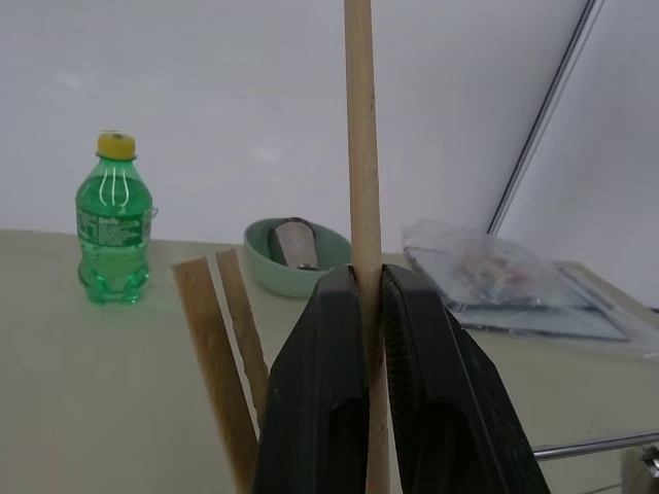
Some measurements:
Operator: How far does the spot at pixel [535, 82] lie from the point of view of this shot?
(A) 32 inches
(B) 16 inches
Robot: (A)
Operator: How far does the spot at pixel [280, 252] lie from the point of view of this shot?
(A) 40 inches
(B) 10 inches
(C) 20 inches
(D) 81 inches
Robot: (C)
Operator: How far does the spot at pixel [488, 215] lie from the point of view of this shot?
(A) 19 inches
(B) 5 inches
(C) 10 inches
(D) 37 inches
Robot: (D)
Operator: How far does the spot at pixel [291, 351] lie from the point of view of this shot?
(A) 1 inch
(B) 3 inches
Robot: (B)
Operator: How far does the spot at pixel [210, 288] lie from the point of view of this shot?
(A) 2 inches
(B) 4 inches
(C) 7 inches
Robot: (B)
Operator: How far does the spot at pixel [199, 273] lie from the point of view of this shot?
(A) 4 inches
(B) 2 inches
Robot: (A)
